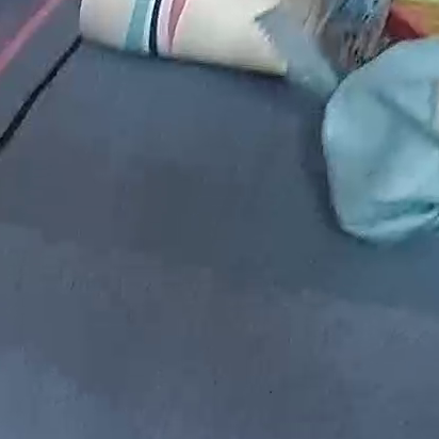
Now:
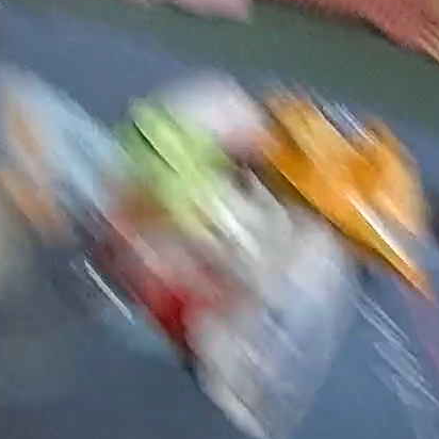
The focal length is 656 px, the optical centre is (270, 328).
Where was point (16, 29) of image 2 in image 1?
out of view
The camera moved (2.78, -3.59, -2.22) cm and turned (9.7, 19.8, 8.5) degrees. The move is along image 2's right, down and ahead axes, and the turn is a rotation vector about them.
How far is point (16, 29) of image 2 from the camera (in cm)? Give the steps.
Match in image 1: out of view, so can't triangulate
Depth by eye: about 52.6 cm
